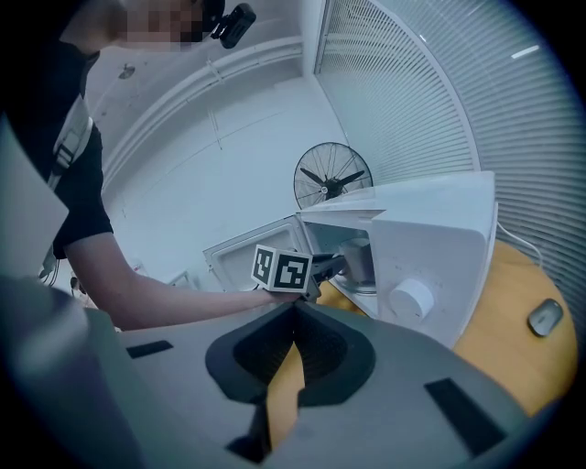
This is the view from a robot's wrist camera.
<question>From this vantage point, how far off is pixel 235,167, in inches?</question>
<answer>58.2 in</answer>
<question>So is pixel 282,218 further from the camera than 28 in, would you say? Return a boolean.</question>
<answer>false</answer>
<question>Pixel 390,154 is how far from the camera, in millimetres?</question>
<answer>745 mm</answer>
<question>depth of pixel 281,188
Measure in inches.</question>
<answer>59.8 in</answer>
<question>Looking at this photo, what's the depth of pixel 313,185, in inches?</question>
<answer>49.0 in</answer>
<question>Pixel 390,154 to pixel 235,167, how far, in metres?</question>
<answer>1.547 m</answer>
